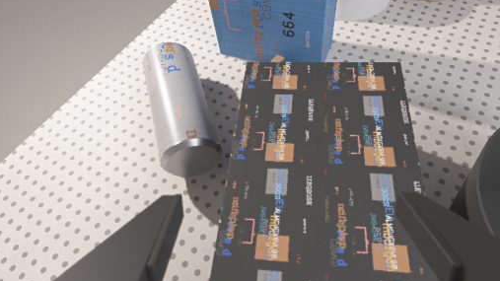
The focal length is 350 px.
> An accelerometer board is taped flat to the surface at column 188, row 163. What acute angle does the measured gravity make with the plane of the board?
0 degrees
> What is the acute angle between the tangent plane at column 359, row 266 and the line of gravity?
90 degrees
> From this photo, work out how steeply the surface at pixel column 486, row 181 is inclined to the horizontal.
84 degrees
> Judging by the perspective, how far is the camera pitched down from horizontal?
55 degrees
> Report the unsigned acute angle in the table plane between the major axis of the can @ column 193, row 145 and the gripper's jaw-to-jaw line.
73 degrees
